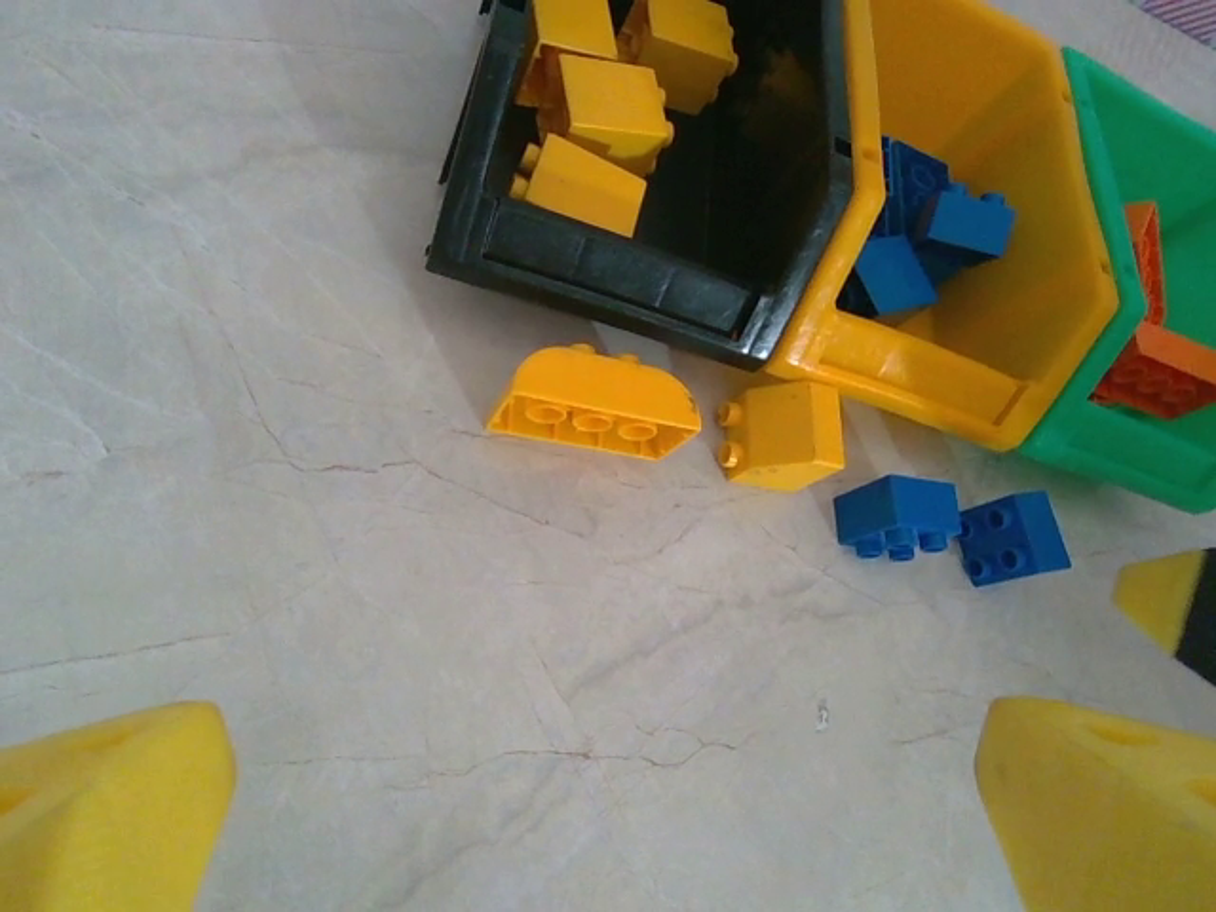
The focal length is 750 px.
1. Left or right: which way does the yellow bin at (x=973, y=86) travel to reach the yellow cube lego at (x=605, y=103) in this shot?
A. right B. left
B.
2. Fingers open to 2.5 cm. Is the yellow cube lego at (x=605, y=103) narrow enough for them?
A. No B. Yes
A.
